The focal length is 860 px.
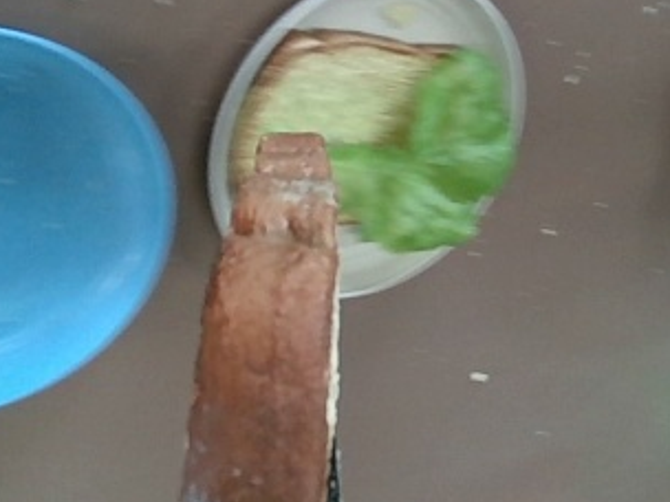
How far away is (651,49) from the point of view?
1.922 feet

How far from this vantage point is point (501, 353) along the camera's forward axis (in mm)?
664

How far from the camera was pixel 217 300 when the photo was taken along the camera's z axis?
0.115 metres

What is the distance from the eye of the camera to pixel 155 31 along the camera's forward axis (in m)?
0.405

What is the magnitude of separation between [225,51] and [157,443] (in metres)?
0.248

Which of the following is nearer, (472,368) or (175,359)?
(175,359)

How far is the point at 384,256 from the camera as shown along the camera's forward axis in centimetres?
53.0

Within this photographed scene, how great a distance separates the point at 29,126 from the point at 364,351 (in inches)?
11.21

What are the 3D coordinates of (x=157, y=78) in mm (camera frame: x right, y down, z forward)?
(-88, -86, 417)

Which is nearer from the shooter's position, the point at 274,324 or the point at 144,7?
the point at 274,324

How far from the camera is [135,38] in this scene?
401mm

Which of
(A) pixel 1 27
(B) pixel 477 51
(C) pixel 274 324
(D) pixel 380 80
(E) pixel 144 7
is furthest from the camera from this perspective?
(B) pixel 477 51

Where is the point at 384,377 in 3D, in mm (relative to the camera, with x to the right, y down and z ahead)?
(35, 87, 610)

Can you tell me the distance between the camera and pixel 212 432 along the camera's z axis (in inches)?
4.43

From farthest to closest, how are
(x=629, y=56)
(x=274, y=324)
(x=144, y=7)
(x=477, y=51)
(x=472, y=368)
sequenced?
1. (x=472, y=368)
2. (x=629, y=56)
3. (x=477, y=51)
4. (x=144, y=7)
5. (x=274, y=324)

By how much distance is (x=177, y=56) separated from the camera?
0.417 meters

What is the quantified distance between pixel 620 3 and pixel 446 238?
204 millimetres

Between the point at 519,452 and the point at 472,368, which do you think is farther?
the point at 519,452

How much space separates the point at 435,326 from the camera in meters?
0.612

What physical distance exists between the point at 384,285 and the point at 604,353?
11.41 inches

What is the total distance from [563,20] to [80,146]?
0.312 metres

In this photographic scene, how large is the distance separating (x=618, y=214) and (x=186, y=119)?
369 millimetres

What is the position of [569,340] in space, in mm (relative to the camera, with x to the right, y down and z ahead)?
(190, 71, 702)
